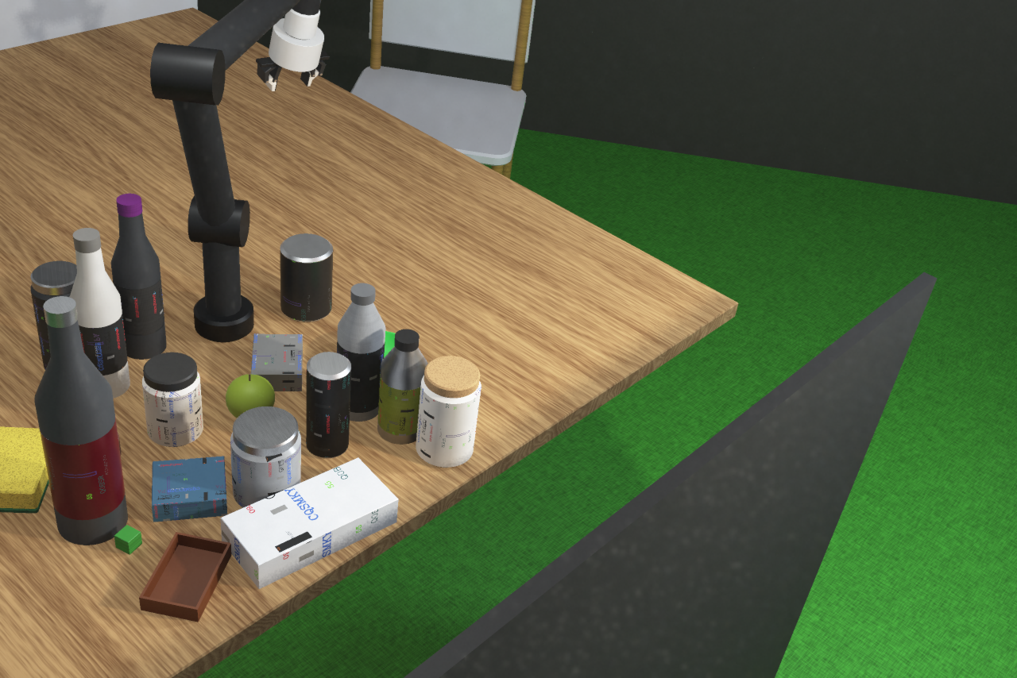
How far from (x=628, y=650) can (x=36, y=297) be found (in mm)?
839

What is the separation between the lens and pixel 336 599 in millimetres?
2120

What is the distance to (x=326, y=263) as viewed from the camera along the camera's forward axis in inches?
62.10

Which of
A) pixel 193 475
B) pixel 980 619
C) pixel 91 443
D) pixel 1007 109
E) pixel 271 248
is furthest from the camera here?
pixel 1007 109

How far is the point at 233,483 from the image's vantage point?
1.31 meters

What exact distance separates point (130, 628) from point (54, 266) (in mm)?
498

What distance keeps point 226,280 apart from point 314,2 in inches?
20.27

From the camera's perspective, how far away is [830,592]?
7.459ft

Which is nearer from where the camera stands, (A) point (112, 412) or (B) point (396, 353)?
(A) point (112, 412)

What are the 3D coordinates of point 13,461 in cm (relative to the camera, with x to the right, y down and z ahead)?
(-57.0, 14.1, 128.9)

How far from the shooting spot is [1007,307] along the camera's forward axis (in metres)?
3.24

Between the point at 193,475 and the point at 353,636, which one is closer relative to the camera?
the point at 193,475

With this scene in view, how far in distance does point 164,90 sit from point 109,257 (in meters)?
0.53

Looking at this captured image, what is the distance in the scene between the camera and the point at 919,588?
2.31 m

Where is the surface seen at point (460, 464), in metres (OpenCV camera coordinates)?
(-0.061, 0.159, 1.408)

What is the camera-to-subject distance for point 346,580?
7.080 feet

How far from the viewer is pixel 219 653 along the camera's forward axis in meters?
1.17
